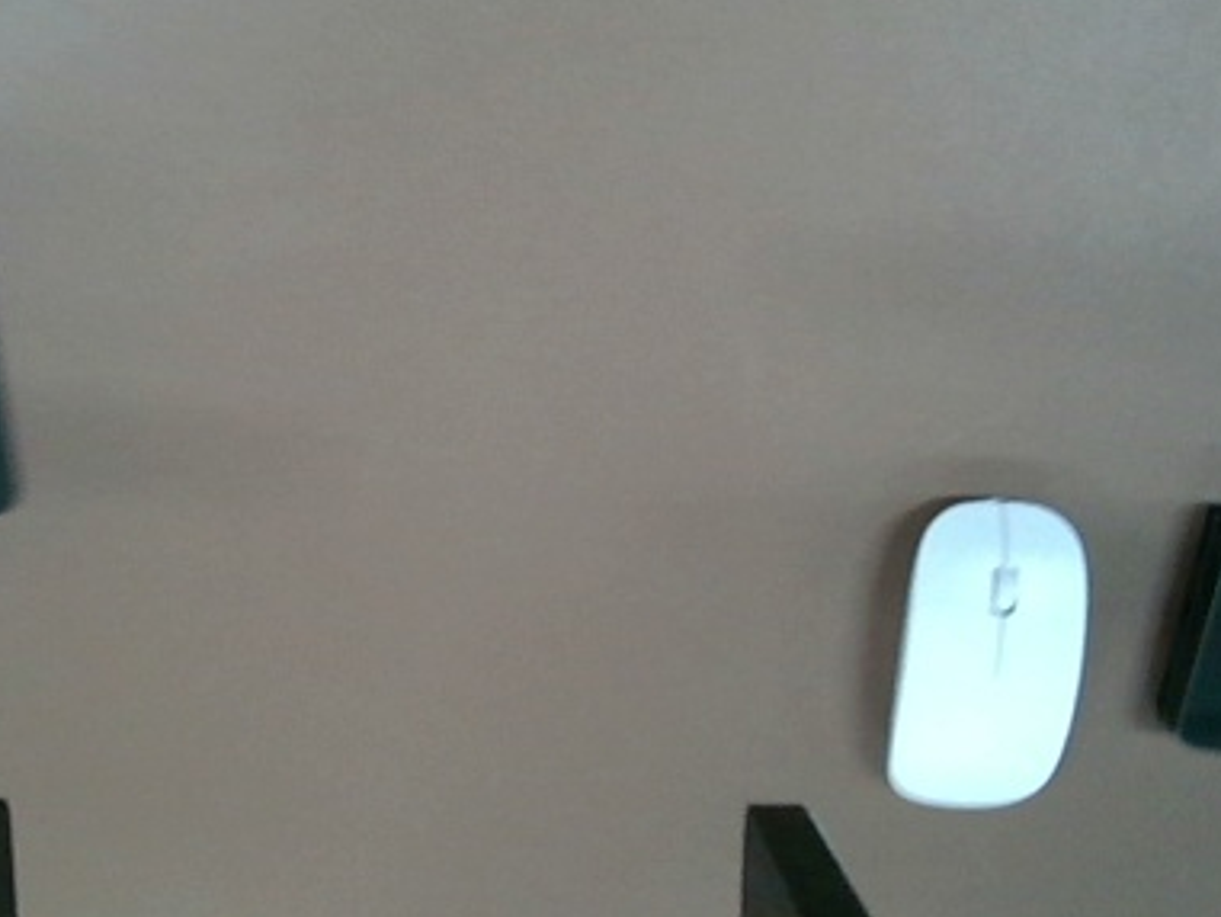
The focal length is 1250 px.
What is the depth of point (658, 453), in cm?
42.0
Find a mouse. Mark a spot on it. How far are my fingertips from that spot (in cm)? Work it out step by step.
Where the fingertips would meet: at (377, 871), depth ≈ 16.4 cm
Mouse: at (998, 581), depth ≈ 40.0 cm
Forward = object depth − fingertip depth = 40.0 − 16.4 = 23.6 cm
Right of the fingertips ≈ 18.6 cm
Down from the fingertips ≈ -0.4 cm
Distance = √(forward² + right² + down²) = √(23.6² + 18.6² + (-0.4)²) = 30.1 cm
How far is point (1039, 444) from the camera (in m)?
0.41
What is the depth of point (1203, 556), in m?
0.41
